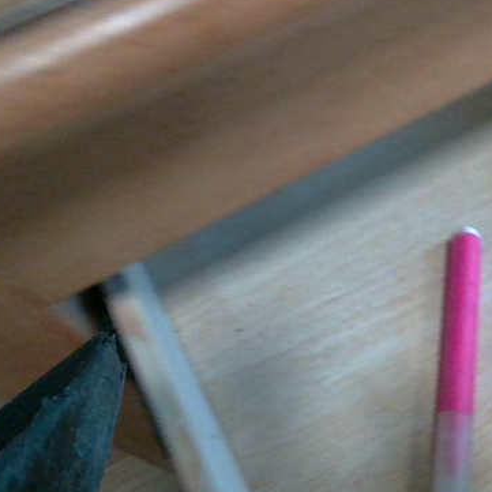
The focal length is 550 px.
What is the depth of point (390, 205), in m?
0.304
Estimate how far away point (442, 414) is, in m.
0.241
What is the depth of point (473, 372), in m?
0.249
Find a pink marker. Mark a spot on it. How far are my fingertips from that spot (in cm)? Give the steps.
Where the fingertips would meet: pixel (334, 363), depth ≈ 10.2 cm
Pink marker: pixel (455, 398), depth ≈ 24.1 cm
Forward = object depth − fingertip depth = 24.1 − 10.2 = 13.9 cm
Right of the fingertips ≈ 6.6 cm
Down from the fingertips ≈ 4.5 cm
Distance = √(forward² + right² + down²) = √(13.9² + 6.6² + 4.5²) = 16.0 cm
